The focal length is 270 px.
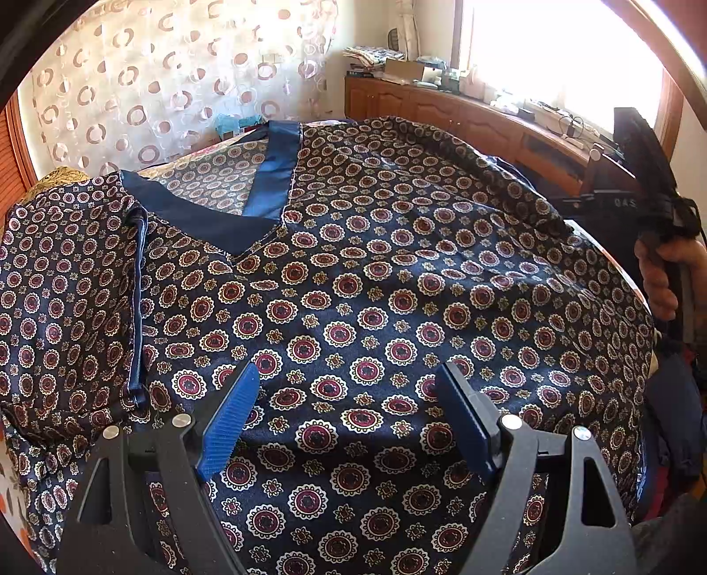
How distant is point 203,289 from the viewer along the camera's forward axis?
0.477ft

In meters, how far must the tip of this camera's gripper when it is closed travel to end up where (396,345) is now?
0.027

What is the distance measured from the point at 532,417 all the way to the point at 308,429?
10.4 centimetres

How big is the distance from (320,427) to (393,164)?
25.4 centimetres

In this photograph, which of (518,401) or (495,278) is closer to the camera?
(518,401)

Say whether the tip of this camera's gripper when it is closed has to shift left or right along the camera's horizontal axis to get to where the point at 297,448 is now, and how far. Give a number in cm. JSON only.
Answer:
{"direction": "left", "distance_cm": 1.9}

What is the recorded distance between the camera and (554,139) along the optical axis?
30.01 inches

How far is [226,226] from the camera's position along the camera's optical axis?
184mm

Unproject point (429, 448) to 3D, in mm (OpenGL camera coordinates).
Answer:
(34, -61, -95)

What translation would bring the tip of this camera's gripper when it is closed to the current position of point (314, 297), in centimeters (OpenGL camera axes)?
(-1.7, 3.5, -1.7)

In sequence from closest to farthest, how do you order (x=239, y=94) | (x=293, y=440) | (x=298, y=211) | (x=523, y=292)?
(x=293, y=440) → (x=523, y=292) → (x=298, y=211) → (x=239, y=94)

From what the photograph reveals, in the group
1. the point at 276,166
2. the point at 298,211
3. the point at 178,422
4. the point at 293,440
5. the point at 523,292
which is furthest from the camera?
the point at 276,166

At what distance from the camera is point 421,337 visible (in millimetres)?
135

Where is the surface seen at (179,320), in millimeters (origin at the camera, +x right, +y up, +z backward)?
(-94, -13, -133)

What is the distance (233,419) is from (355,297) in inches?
3.53

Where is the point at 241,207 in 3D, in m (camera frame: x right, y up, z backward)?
(-0.089, 0.076, -0.209)

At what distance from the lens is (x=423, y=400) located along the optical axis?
113mm

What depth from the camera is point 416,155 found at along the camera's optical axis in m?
0.266

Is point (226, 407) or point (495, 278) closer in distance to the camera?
point (226, 407)

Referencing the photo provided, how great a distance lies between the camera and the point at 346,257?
165 millimetres

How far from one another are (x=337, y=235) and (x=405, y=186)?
3.34 inches

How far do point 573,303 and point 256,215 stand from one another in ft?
0.791

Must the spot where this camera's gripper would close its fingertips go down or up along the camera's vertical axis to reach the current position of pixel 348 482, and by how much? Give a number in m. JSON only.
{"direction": "down", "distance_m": 0.038}

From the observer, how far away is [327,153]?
0.253 meters

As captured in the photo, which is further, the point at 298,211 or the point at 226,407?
the point at 298,211

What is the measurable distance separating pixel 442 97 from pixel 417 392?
158.4cm

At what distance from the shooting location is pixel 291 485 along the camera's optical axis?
88 millimetres
